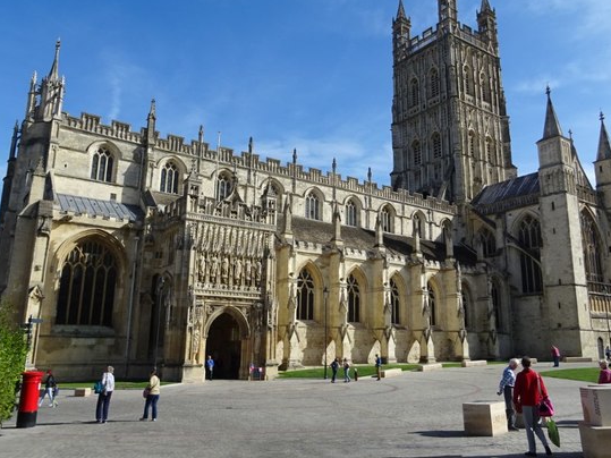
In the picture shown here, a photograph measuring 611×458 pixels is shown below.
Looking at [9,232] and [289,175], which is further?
[289,175]

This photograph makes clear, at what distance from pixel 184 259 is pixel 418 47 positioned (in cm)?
4834

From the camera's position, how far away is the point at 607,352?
41.5 metres

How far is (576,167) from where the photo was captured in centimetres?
5147

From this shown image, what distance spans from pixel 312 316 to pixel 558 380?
1699 cm

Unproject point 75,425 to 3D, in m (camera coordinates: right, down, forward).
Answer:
(-5.98, 5.12, 14.09)

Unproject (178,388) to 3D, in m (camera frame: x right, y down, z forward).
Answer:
(-5.86, 7.36, 24.85)

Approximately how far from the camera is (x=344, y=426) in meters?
13.1

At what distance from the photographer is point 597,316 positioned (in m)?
45.3

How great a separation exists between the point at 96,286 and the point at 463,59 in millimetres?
48713

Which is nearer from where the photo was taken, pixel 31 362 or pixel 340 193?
pixel 31 362

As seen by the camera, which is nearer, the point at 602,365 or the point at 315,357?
the point at 602,365

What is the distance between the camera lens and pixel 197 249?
2961 cm

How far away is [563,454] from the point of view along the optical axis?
9.62 metres

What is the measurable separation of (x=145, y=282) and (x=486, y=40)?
175ft

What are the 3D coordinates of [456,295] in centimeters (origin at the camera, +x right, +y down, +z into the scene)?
(1248, 548, 4359)

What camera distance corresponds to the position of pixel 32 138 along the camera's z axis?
109 feet

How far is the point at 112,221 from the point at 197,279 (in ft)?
22.3

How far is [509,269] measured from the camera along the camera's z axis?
49.4 metres

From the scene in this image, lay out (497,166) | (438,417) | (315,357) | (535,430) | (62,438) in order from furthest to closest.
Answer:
(497,166) > (315,357) > (438,417) > (62,438) > (535,430)

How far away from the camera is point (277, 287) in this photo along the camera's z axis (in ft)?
116

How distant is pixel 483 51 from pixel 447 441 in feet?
203

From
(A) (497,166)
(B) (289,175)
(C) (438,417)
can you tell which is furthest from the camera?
(A) (497,166)
